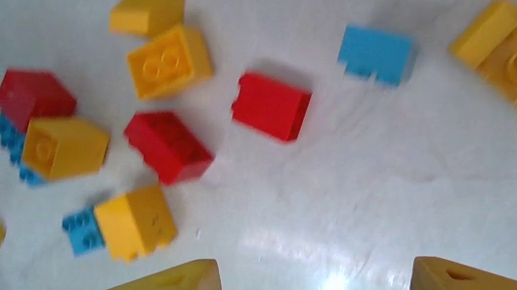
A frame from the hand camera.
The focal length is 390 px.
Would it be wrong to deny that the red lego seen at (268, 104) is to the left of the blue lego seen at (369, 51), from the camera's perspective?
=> yes
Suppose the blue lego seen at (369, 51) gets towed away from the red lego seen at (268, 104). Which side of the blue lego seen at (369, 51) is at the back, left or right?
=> left
